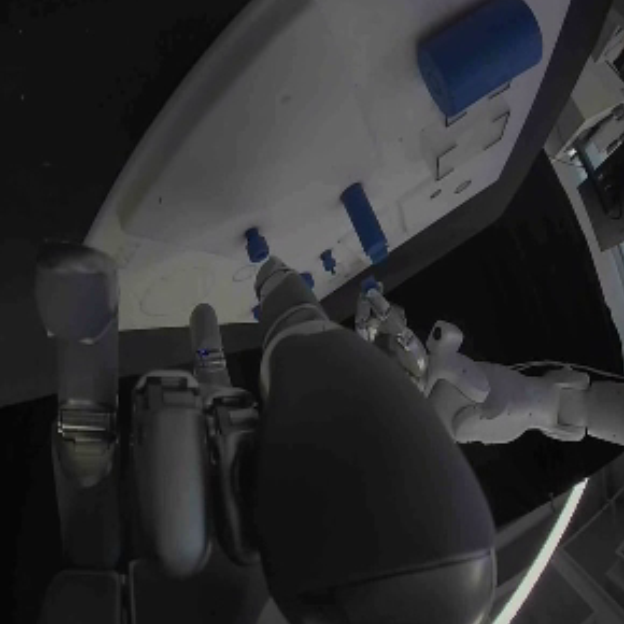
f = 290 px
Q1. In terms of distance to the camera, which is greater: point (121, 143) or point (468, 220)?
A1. point (468, 220)

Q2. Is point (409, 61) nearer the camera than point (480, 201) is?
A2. yep

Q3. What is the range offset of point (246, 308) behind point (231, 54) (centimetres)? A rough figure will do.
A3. approx. 25 centimeters

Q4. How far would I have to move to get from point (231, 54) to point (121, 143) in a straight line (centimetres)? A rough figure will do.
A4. approx. 5 centimeters

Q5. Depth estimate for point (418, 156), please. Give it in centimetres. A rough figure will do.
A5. approx. 22 centimeters

